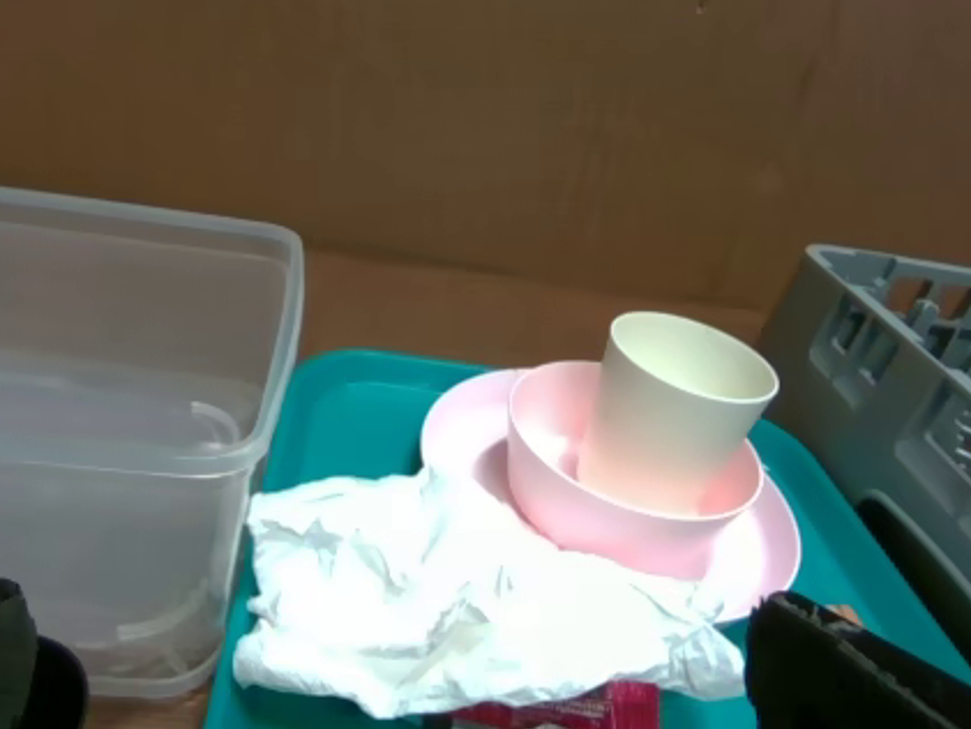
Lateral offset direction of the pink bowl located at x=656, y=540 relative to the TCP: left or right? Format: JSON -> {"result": "right"}
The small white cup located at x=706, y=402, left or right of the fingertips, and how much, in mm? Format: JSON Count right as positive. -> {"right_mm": 130}
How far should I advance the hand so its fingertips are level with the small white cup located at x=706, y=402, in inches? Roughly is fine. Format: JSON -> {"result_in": 8}
